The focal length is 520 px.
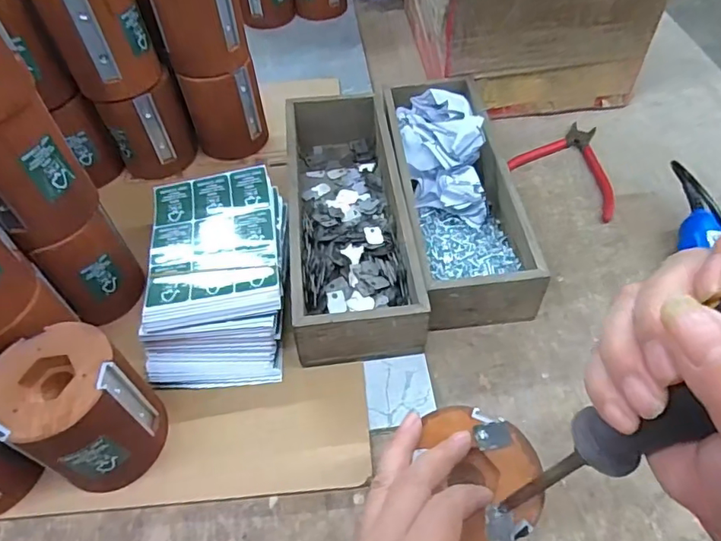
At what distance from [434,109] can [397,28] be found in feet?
0.876

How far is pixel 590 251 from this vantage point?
1.622 ft

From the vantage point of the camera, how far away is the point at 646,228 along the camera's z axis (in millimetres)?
512

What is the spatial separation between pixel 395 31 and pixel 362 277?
486 mm

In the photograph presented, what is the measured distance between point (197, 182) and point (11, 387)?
226 millimetres

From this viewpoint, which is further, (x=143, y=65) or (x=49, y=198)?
(x=143, y=65)

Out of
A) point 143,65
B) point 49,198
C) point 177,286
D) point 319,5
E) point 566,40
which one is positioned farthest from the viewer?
point 319,5

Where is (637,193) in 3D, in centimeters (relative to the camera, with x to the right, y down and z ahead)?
(28.6, -8.0, 53.8)

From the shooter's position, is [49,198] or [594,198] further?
[594,198]

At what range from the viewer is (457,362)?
0.430 m

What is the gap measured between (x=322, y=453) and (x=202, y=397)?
0.106 m

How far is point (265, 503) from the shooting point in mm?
367

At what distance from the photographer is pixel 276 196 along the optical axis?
0.472m

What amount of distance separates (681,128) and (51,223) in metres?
0.631

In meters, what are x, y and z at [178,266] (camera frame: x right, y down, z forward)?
(-0.146, -0.003, 0.417)

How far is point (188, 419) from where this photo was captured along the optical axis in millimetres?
402

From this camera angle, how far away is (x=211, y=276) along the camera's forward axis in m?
0.409

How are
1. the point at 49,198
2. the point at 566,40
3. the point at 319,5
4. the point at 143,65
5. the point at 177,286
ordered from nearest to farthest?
the point at 49,198
the point at 177,286
the point at 143,65
the point at 566,40
the point at 319,5

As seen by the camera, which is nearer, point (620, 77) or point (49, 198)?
point (49, 198)

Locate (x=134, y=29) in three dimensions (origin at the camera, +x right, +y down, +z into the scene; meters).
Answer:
(-0.203, -0.218, 0.470)

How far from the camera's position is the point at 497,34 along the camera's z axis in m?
0.542

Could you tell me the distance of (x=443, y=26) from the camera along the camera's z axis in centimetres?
54.2

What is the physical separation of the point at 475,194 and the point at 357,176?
129mm
